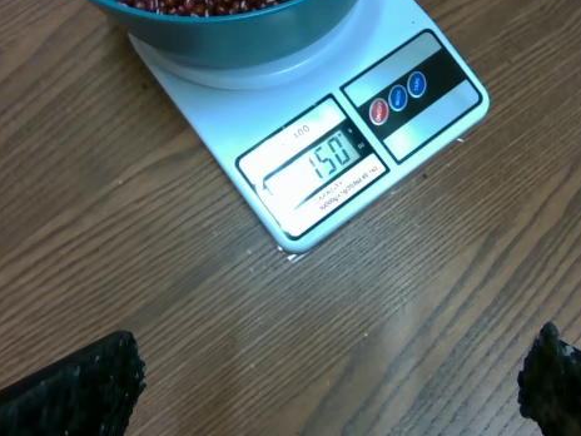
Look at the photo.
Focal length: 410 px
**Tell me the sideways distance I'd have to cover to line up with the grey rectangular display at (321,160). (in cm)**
1.0 cm left

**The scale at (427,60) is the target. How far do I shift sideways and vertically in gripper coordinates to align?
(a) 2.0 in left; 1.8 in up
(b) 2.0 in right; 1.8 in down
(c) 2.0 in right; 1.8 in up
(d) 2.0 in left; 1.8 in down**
(c) 2.0 in right; 1.8 in up

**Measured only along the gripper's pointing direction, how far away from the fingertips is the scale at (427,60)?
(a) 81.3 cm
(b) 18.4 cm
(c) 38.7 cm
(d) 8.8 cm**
(b) 18.4 cm

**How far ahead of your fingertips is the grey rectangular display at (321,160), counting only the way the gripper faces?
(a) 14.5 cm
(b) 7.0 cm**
(a) 14.5 cm

